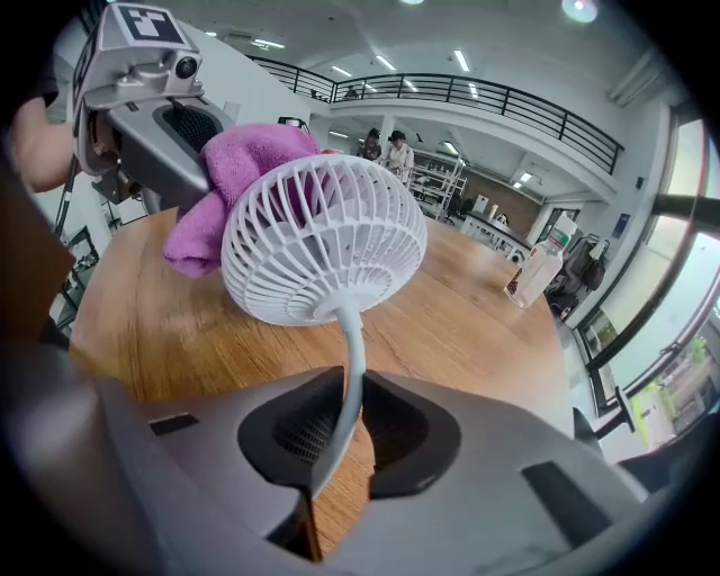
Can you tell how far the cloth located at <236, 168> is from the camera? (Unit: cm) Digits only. 6.8
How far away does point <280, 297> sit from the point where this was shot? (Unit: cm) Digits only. 10.9
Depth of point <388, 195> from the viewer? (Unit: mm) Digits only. 93
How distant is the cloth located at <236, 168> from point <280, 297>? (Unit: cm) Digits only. 8.2
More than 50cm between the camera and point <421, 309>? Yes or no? No.
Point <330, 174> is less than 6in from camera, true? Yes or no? Yes.
